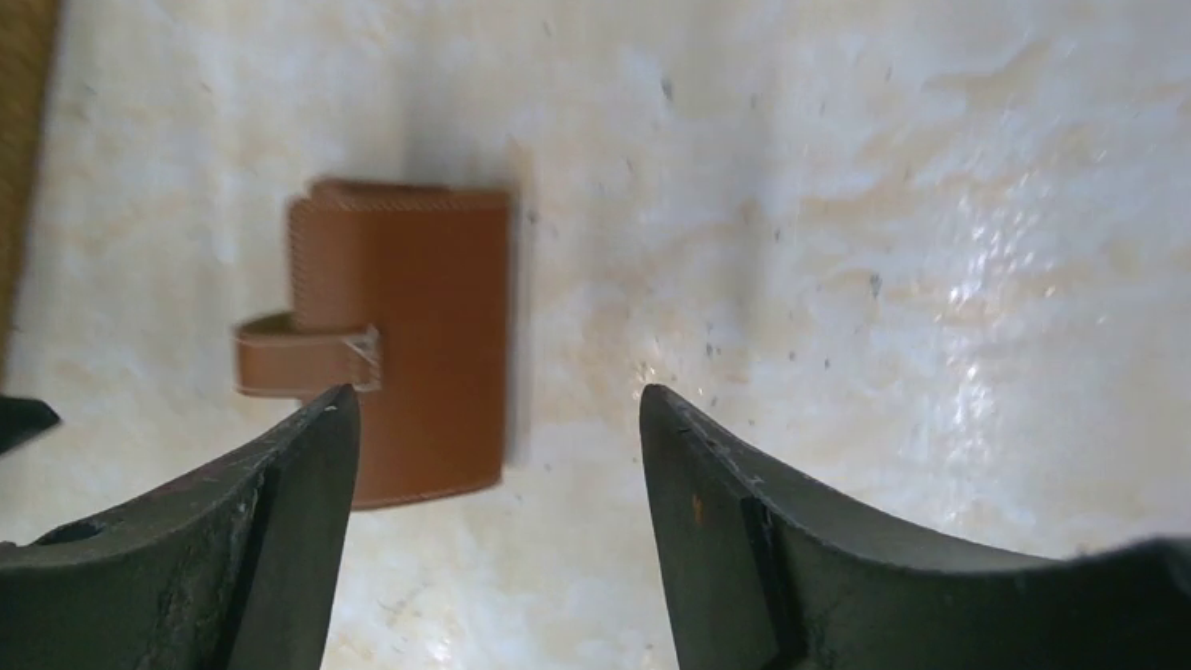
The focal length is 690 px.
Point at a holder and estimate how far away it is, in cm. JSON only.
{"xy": [400, 338], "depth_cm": 22.2}
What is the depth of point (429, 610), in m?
0.289
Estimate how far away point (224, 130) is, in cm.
27.9
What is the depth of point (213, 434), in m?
0.316
